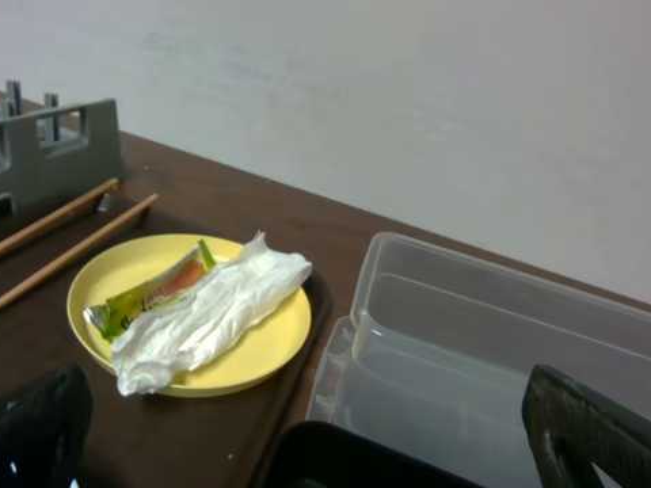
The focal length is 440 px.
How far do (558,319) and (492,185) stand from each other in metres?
0.27

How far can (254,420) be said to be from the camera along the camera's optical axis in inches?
11.20

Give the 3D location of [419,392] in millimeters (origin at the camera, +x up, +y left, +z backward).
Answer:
(-115, -73, -346)

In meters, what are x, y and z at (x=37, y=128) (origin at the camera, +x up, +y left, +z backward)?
(0.110, 0.273, -0.398)

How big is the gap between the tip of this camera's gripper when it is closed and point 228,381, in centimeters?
22.4

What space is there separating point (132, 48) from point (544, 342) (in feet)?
2.06

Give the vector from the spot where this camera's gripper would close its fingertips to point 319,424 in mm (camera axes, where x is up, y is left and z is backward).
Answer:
(-66, -2, -150)

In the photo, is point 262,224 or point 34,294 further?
point 262,224

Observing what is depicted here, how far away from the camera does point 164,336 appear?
29.7cm

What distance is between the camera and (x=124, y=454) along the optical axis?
241 millimetres

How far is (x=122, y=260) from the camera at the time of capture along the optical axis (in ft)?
1.22

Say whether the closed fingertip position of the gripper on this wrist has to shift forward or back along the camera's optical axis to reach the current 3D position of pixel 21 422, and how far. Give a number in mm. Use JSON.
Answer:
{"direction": "back", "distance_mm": 27}

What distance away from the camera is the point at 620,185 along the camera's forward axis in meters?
0.54

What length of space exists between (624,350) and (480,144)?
0.979 feet

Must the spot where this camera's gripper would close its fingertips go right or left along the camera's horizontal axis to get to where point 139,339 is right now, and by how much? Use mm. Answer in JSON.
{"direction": "left", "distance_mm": 117}

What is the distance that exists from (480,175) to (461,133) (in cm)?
6.0

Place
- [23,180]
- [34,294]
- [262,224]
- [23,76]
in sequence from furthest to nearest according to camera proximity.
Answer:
[23,76], [262,224], [23,180], [34,294]

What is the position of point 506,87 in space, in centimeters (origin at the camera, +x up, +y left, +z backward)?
(18.4, -21.2, -52.6)

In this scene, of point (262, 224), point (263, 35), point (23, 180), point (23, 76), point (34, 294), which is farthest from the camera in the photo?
point (23, 76)

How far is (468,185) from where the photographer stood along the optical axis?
58.4 centimetres

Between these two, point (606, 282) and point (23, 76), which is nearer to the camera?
point (606, 282)

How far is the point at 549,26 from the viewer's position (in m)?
0.49

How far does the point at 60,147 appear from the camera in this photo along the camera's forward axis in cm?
42.6

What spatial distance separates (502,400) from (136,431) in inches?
10.83

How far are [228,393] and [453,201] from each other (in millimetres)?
414

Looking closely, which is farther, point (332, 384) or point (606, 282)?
point (606, 282)

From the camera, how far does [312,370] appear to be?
0.34 m
